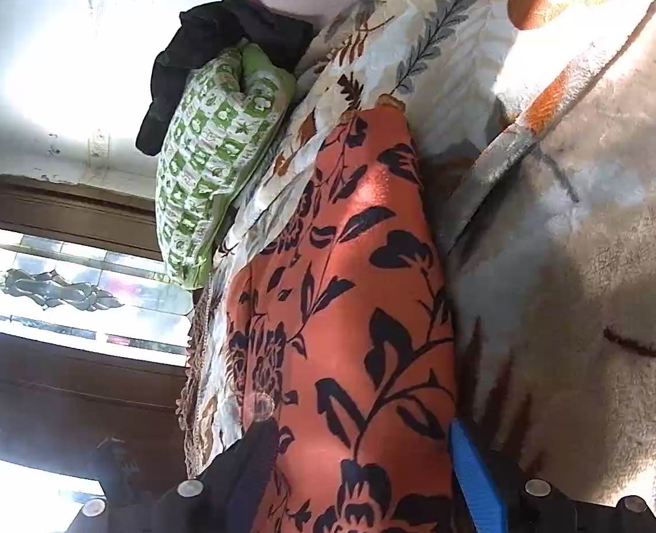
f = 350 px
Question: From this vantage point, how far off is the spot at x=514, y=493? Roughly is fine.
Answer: 6cm.

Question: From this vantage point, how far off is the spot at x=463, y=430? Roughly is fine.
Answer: 10cm.

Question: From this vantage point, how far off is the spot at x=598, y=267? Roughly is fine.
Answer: 11cm.

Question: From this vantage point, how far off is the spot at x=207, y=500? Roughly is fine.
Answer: 7cm.

